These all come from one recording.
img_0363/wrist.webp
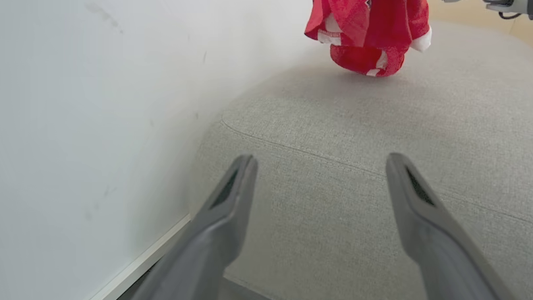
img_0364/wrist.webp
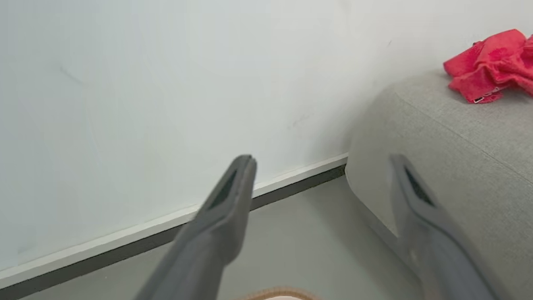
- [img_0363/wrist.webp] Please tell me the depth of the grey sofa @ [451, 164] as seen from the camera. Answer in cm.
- The picture puts the grey sofa @ [451, 164] at a depth of 31.0 cm.
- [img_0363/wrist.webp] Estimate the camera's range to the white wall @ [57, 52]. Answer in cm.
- The camera depth at the white wall @ [57, 52] is 36.0 cm.
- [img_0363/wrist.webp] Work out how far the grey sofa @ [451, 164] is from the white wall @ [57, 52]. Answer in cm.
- The distance of the grey sofa @ [451, 164] from the white wall @ [57, 52] is about 43.0 cm.
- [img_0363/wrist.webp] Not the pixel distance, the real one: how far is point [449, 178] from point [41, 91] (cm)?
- As the crow flies, point [449, 178] to point [41, 91] is 42.8 cm.
